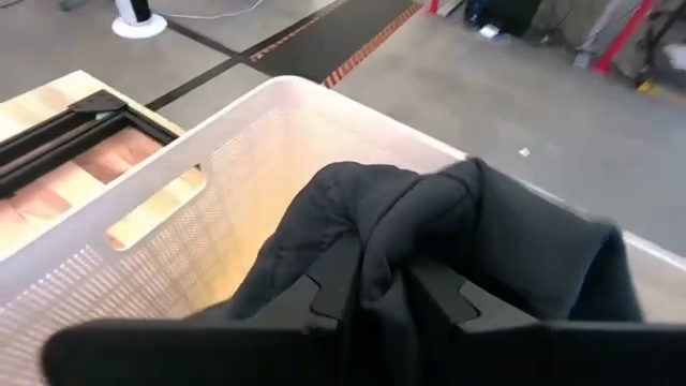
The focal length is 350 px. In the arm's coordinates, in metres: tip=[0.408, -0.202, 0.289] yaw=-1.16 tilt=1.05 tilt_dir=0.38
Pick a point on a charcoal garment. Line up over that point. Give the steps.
Charcoal garment: at (458, 214)
Where the gripper would land: (377, 252)
Gap right in the picture ≈ 0.020 m
Gap up in the picture ≈ 0.002 m
Picture right, in the arm's axes = (cos(yaw), sin(yaw)) = (cos(-1.16), sin(-1.16)) = (0.399, -0.917)
Picture up, in the arm's axes = (-sin(yaw), cos(yaw)) = (0.917, 0.399)
Move = gap right × picture right + gap up × picture up = 0.020 × (0.399, -0.917) + 0.002 × (0.917, 0.399) = (0.010, -0.018) m
New position = tip + move = (0.408, -0.202) + (0.010, -0.018) = (0.418, -0.220) m
Distance to move = √(0.010² + (-0.018)²) = 0.021 m
Already lined up (within 0.02 m)? 0.021 ≥ 0.02, so no
